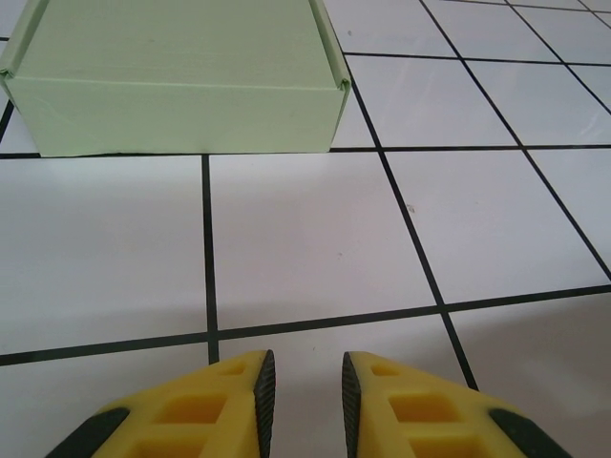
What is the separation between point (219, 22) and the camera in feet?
0.657

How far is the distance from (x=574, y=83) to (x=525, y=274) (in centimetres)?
21.2

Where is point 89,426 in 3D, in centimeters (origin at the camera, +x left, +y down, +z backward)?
(3.4, 3.1, -5.9)

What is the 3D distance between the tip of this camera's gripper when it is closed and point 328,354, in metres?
0.057

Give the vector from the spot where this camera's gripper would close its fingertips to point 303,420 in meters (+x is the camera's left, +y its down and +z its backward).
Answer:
(0.002, 0.033, -0.040)

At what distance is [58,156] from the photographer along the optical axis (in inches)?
7.26

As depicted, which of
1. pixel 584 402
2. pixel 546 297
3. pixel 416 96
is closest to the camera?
pixel 584 402

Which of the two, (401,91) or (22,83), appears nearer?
(22,83)

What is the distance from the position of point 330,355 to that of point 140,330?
0.242 ft

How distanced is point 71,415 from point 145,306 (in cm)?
4.2

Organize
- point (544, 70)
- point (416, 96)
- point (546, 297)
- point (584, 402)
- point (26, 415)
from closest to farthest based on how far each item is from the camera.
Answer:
point (26, 415) < point (584, 402) < point (546, 297) < point (416, 96) < point (544, 70)

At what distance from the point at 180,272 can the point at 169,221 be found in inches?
1.07

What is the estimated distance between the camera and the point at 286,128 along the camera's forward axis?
0.639 ft

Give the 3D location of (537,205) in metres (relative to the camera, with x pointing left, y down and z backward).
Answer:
(-0.134, -0.015, -0.214)

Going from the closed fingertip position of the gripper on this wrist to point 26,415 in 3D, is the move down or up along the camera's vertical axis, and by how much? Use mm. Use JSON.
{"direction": "down", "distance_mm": 26}

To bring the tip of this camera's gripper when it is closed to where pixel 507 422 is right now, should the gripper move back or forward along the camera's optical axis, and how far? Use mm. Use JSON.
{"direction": "back", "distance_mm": 35}

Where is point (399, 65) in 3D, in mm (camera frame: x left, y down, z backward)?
(-71, -123, -278)

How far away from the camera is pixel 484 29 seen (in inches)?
13.13

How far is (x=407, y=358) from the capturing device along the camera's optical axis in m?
0.152

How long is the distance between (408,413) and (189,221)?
0.132m

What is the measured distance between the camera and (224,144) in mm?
196

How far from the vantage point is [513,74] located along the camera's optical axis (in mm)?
295

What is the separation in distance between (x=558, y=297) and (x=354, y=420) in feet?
0.500

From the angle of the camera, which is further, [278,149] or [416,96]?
[416,96]

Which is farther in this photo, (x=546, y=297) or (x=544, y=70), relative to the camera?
(x=544, y=70)

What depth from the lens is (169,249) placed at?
0.165 m

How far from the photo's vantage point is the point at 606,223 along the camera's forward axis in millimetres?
214
